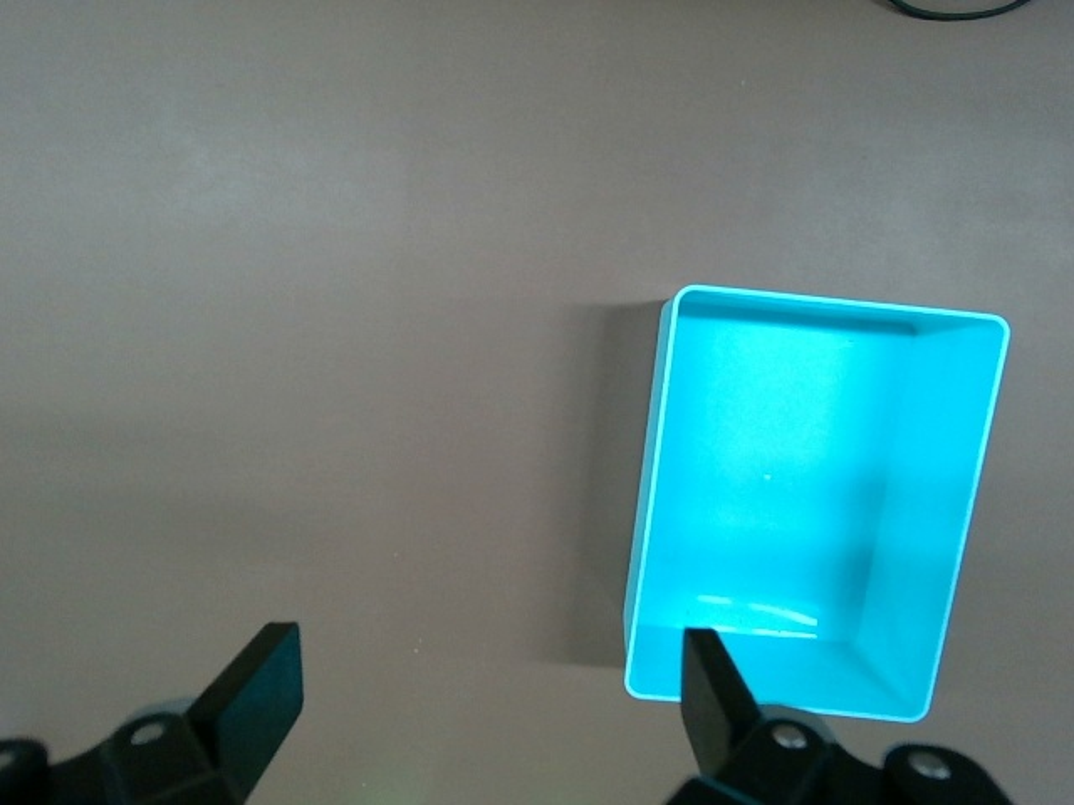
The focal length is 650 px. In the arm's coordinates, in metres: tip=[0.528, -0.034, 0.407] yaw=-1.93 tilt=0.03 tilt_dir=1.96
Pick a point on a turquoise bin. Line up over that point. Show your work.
Turquoise bin: at (839, 306)
Going straight down, the gripper lands at: (534, 409)
Offset right in the picture ≈ 0.222 m
Offset up in the picture ≈ 0.086 m
Picture right, in the arm's axes = (cos(yaw), sin(yaw)) = (cos(-1.93), sin(-1.93)) = (-0.352, -0.936)
Picture up, in the arm's axes = (-sin(yaw), cos(yaw)) = (0.936, -0.352)
Move = offset right × picture right + offset up × picture up = 0.222 × (-0.352, -0.936) + 0.086 × (0.936, -0.352) = (0.002, -0.238) m
Target = tip + move = (0.528, -0.034) + (0.002, -0.238) = (0.530, -0.272) m
Distance to move = √(0.002² + (-0.238)²) = 0.238 m
Lined up to begin with (within 0.02 m)? 0.238 ≥ 0.02, so no
